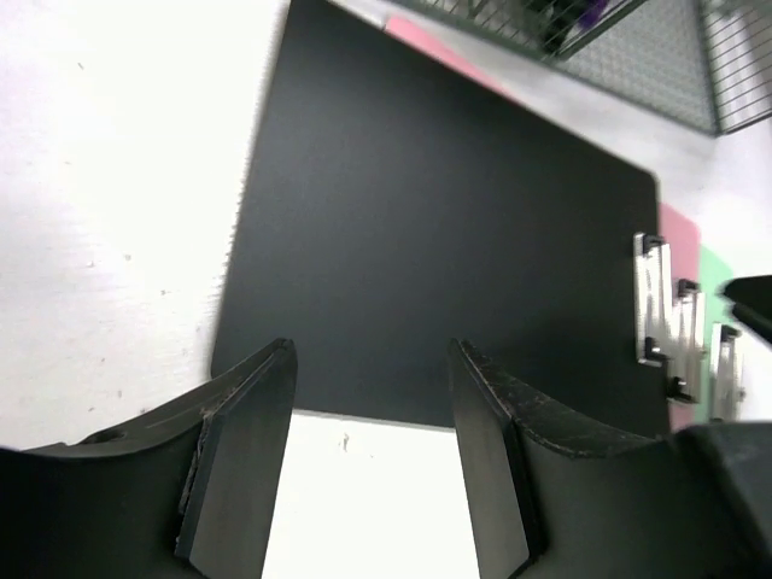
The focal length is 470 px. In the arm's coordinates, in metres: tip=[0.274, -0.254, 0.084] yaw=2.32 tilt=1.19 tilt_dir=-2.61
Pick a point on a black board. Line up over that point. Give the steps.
Black board: pixel (419, 214)
Going straight down, the gripper lands at: (299, 369)
Offset right in the picture: about 0.064 m
Offset up in the picture: about 0.087 m
Picture right, in the arm's axes = (cos(yaw), sin(yaw)) = (cos(2.32), sin(2.32)) = (-0.681, 0.732)
Picture up, in the arm's axes = (-sin(yaw), cos(yaw)) = (-0.732, -0.681)
Move = offset right * picture right + offset up * picture up = 0.064 * (-0.681, 0.732) + 0.087 * (-0.732, -0.681) = (-0.107, -0.012) m
Goal = tip + move = (0.274, -0.254) + (-0.107, -0.012) = (0.167, -0.266) m
Length of the move = sqrt((-0.107)^2 + (-0.012)^2) = 0.108 m
Already lined up (within 0.02 m)? 0.108 >= 0.02, so no
